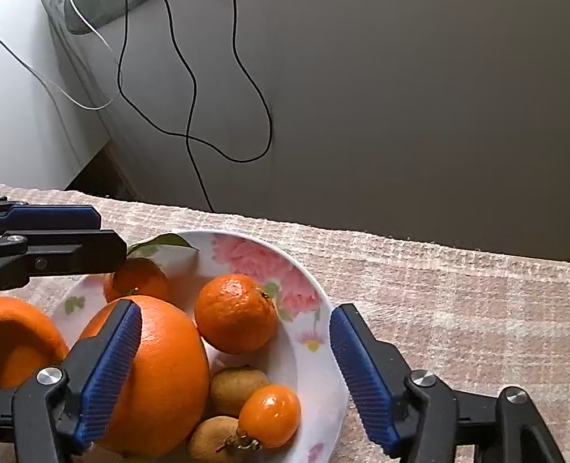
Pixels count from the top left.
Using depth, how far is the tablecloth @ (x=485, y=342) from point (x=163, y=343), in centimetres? Roughly 16.1 cm.
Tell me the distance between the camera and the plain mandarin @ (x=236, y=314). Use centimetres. That's 14.8 cm.
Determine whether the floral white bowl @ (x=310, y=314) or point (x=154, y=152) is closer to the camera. Should be the floral white bowl @ (x=310, y=314).
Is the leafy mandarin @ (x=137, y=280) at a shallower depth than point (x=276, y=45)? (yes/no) Yes
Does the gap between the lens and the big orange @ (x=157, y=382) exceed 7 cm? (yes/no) Yes
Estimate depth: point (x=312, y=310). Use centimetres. Estimated at 16.1 cm.
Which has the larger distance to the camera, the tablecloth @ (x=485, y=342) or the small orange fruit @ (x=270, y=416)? Looks like the tablecloth.
